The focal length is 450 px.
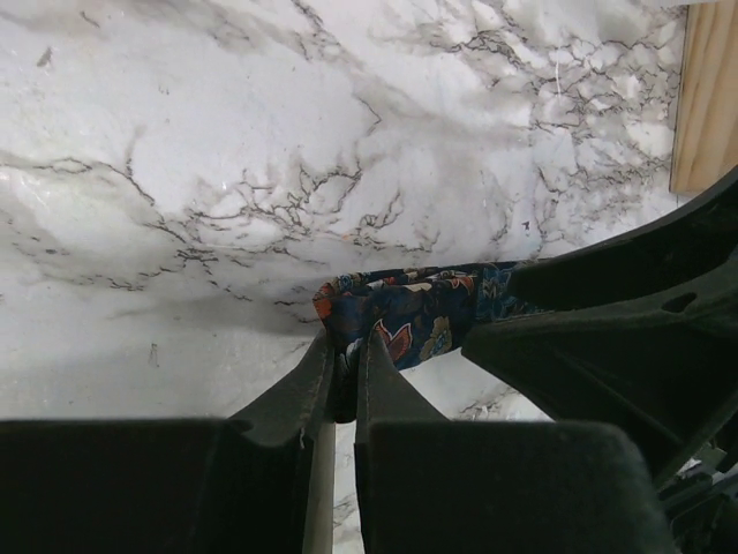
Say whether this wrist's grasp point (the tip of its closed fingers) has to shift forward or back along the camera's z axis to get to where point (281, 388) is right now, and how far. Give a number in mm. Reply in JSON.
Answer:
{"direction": "back", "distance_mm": 54}

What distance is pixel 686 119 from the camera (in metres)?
0.358

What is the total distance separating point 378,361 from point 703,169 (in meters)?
0.362

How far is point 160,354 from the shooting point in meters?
0.169

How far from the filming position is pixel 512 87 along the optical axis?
25.8 cm

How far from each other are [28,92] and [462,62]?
0.191 metres

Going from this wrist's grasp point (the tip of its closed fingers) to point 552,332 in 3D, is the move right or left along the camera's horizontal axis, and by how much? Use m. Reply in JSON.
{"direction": "right", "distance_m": 0.070}

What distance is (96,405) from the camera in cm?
15.9

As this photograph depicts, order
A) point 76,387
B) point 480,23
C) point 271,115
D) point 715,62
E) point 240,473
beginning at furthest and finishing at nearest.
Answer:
point 715,62 → point 480,23 → point 271,115 → point 76,387 → point 240,473

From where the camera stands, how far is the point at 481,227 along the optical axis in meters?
0.254

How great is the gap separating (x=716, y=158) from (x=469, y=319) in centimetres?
28.1

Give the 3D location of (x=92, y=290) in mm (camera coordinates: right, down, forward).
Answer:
(-97, 3, 155)

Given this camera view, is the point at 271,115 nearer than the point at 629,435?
No

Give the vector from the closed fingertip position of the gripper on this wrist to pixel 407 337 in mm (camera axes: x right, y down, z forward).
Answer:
(19, 1, 16)

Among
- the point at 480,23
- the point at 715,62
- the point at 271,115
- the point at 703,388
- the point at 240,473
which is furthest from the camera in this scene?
the point at 715,62

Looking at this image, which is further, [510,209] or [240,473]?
[510,209]

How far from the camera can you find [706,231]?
0.180 m

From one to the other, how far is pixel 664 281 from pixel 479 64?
14.5cm

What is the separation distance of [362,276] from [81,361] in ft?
0.343

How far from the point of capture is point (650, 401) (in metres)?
0.145

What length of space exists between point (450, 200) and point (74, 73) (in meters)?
0.169

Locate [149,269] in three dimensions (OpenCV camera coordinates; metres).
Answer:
(-0.082, -0.005, 0.165)

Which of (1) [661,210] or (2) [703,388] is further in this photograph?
(1) [661,210]

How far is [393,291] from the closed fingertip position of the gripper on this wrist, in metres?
0.025

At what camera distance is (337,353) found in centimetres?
12.7

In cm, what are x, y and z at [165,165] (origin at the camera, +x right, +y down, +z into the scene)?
(-7.6, -4.3, 16.4)

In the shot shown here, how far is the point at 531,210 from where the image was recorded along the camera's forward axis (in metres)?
0.276
